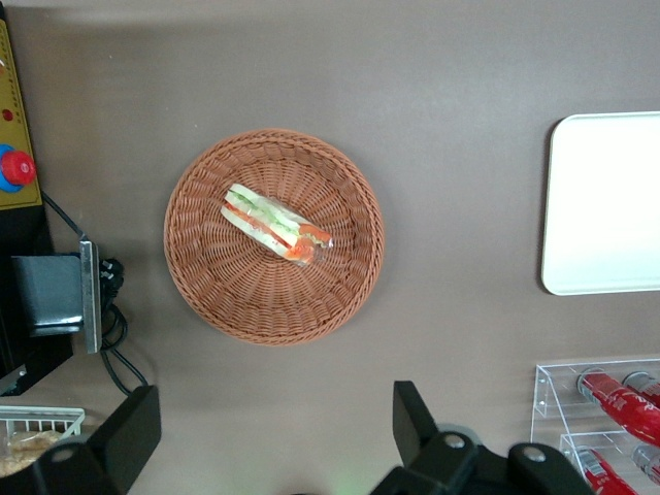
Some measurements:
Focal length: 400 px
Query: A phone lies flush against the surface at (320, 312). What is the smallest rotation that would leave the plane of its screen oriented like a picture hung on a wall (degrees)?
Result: 43 deg
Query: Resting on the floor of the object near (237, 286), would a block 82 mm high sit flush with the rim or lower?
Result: no
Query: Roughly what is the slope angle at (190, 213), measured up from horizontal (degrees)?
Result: 44 deg
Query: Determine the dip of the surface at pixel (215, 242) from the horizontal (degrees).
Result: 9 deg
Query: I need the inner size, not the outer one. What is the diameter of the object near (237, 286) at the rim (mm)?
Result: 275 mm
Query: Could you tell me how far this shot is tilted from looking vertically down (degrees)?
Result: 11 deg
